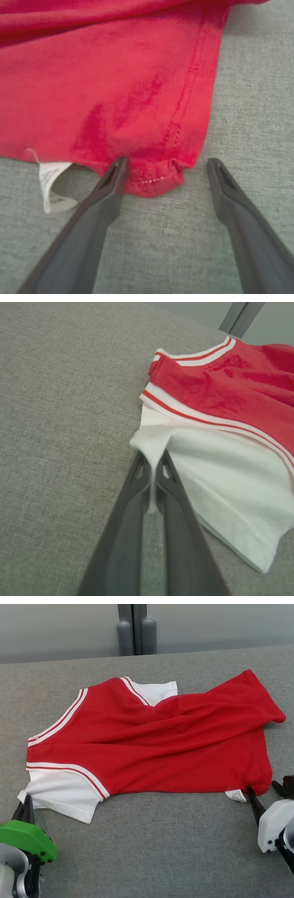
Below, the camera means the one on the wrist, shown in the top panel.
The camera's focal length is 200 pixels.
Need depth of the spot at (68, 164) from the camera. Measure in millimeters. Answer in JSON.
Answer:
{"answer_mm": 103}
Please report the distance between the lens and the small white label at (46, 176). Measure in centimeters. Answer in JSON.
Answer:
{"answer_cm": 9.9}
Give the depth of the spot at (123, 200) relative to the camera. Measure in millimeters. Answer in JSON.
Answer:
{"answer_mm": 97}
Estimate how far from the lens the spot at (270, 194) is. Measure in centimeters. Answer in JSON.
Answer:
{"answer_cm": 9.0}
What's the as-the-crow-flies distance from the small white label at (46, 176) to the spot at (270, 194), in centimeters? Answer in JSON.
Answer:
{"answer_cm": 10.6}
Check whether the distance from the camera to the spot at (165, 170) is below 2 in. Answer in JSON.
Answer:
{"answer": false}
